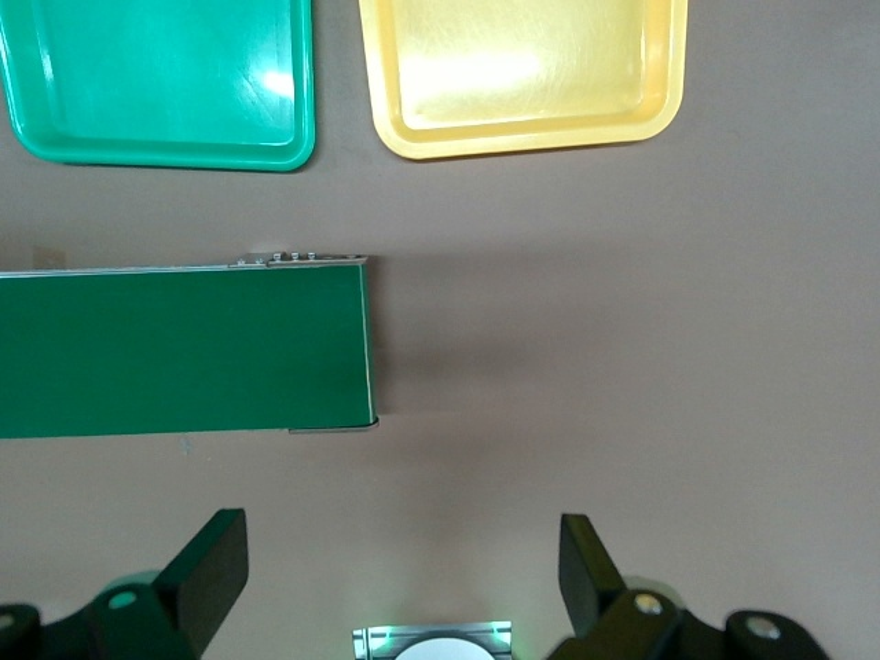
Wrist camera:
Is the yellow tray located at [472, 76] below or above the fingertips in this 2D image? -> Above.
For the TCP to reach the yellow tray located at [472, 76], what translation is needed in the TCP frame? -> Right: 3.9 cm, up: 24.7 cm, forward: 32.9 cm.
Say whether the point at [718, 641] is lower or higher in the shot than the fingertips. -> Lower.
